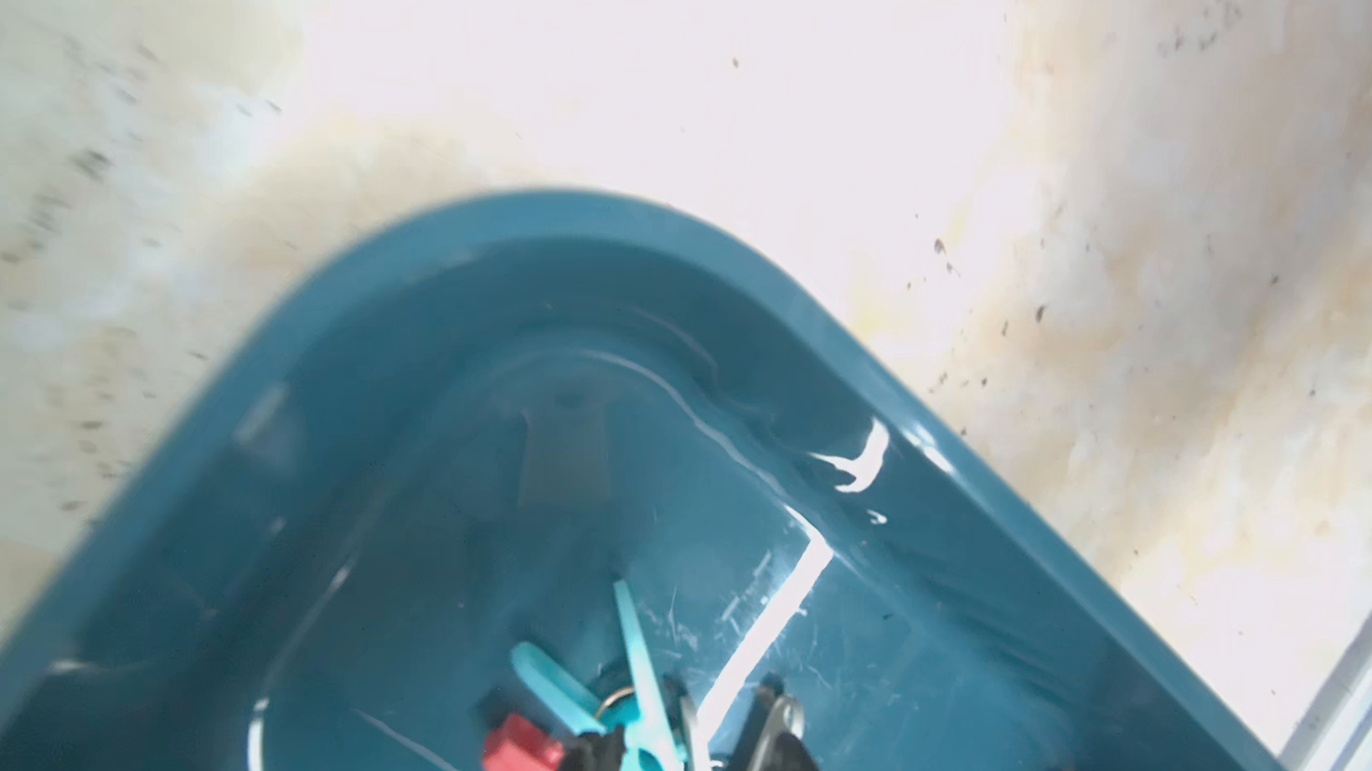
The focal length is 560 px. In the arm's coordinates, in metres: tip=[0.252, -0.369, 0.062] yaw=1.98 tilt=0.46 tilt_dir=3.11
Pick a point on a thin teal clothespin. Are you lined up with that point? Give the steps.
Thin teal clothespin: pixel (654, 768)
Spot straight below the gripper: (634, 637)
Offset right in the picture ≈ 0.005 m
Offset up in the picture ≈ -0.033 m
Picture right, in the arm's axes = (cos(yaw), sin(yaw)) = (cos(1.98), sin(1.98)) = (-0.398, 0.917)
Picture up, in the arm's axes = (-sin(yaw), cos(yaw)) = (-0.917, -0.398)
Move = offset right × picture right + offset up × picture up = 0.005 × (-0.398, 0.917) + (-0.033) × (-0.917, -0.398) = (0.028, 0.018) m
Target = tip + move = (0.252, -0.369) + (0.028, 0.018) = (0.280, -0.351) m
Length of the move = √(0.028² + 0.018²) = 0.033 m
Lined up (within 0.02 m)? 0.033 ≥ 0.02, so no
